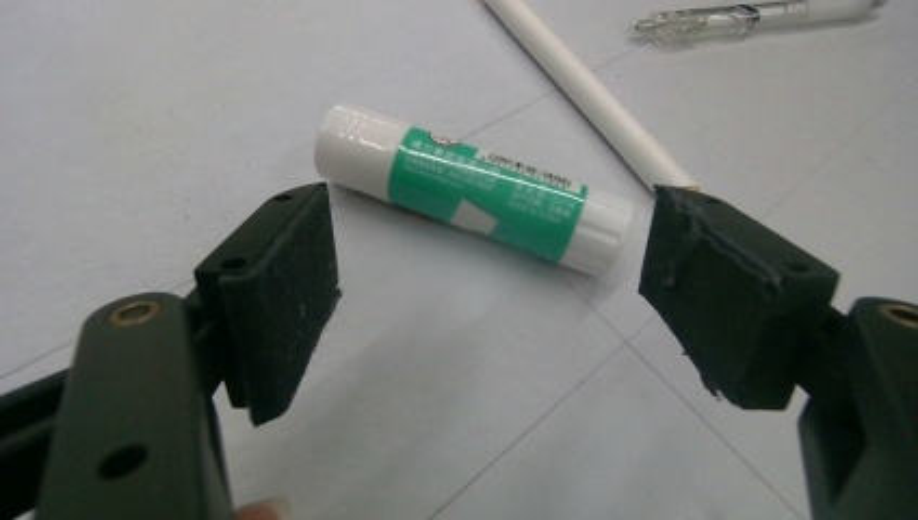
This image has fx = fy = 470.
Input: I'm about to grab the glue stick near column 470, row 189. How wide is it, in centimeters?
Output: 2.4
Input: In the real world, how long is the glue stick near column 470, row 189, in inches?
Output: 3.8
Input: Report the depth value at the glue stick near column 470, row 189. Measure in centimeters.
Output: 13.7
